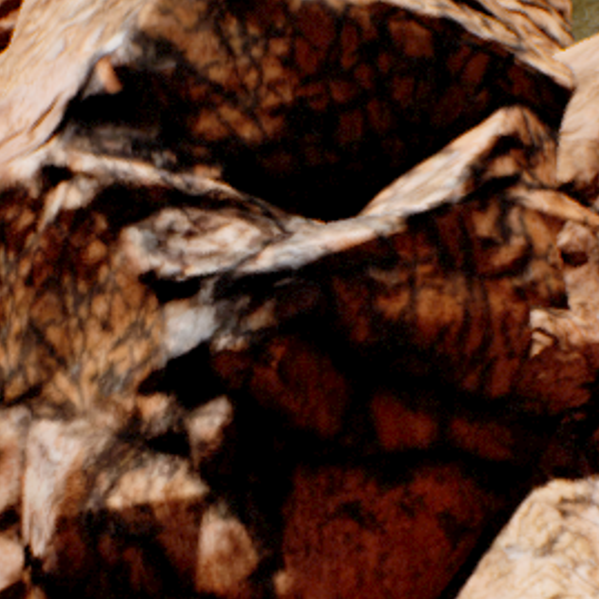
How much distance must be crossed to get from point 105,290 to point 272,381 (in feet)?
7.58

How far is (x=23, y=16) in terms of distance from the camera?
889 inches

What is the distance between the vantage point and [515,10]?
14.7 m

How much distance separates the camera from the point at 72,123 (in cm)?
898

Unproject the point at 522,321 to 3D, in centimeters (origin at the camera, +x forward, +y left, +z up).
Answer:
(888, -251, -36)

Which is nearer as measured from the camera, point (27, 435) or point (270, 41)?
point (27, 435)

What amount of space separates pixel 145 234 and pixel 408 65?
13.8 feet

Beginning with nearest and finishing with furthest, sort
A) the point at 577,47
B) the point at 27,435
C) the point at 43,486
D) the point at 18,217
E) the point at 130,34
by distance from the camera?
the point at 43,486
the point at 27,435
the point at 18,217
the point at 130,34
the point at 577,47

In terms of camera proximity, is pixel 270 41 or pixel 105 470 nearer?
pixel 105 470

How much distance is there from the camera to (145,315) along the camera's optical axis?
26.4 feet

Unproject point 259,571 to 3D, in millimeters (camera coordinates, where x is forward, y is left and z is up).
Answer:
(7260, 427, -2916)

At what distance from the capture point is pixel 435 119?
10.3 meters

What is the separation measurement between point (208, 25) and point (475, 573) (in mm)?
7460

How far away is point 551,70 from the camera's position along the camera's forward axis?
11.1m

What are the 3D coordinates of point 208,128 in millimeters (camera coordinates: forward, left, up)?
(9564, 1235, 2091)

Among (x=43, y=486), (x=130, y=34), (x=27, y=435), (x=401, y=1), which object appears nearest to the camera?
(x=43, y=486)

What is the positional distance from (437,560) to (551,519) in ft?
4.36

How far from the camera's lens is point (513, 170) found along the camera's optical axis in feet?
31.8

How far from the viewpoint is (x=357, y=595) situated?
7565 mm

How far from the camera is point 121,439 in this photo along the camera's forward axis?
7792mm

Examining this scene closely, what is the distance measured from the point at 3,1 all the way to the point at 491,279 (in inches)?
850

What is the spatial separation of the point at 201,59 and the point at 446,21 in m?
3.29

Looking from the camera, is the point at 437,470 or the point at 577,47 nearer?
the point at 437,470
